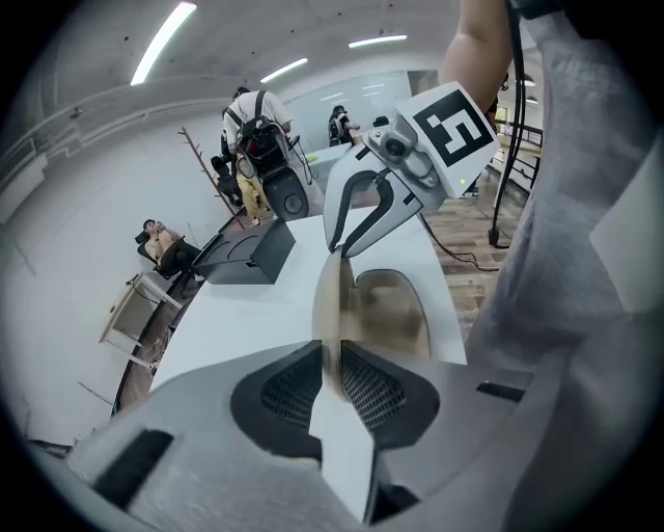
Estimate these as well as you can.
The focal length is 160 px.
closest between the spot at pixel 386,209 and the spot at pixel 301,170	The spot at pixel 386,209.
the spot at pixel 280,255 depth	33.6 centimeters.
the spot at pixel 198,289 z-depth	172.4 centimeters.
est. distance the spot at pixel 301,170 to the spot at pixel 451,214	150.6 centimeters.
camera depth of the spot at pixel 245,244	31.4 centimeters.
d(the spot at pixel 202,219, the spot at pixel 386,209)	370.7 centimeters.
nearer of the spot at pixel 451,214 and the spot at pixel 202,219	The spot at pixel 451,214.
